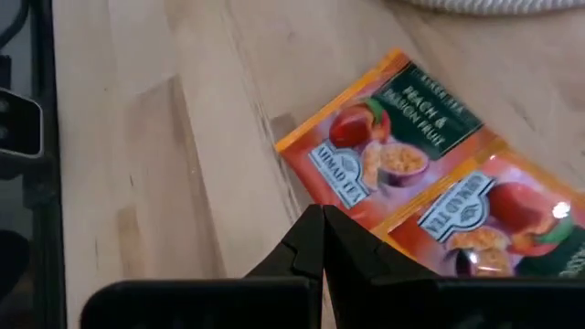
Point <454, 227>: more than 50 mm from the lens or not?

Yes.

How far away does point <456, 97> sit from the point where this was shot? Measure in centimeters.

13.7 cm.

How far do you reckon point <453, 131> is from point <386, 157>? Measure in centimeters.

3.1 cm.

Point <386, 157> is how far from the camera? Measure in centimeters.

13.3 cm.

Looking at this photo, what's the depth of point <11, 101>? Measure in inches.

6.8 in.

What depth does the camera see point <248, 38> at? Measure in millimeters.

182 mm.

